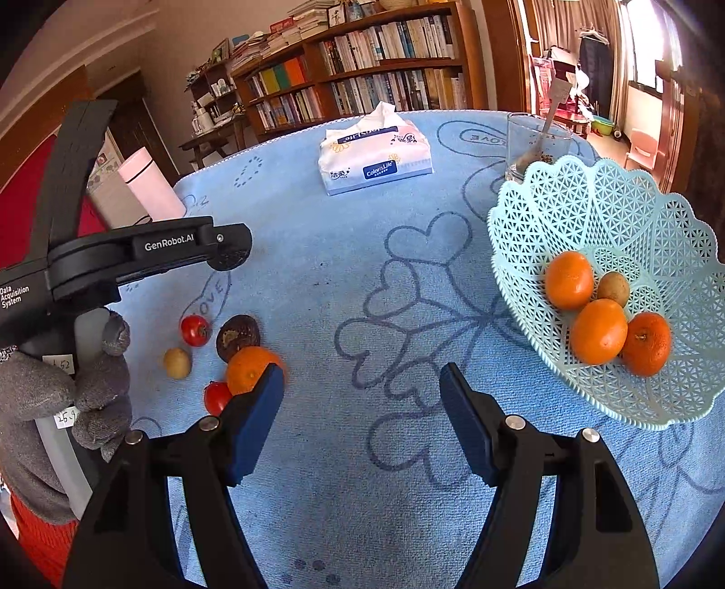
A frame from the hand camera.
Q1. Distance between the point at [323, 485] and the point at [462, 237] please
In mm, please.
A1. 206 millimetres

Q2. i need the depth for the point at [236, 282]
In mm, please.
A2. 255 millimetres

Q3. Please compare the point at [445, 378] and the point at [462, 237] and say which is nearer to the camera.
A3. The point at [445, 378]

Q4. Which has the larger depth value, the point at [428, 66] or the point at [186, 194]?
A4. The point at [428, 66]

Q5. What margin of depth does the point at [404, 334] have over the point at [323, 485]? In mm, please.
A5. 49 millimetres

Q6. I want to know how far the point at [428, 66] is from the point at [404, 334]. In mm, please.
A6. 1221 millimetres

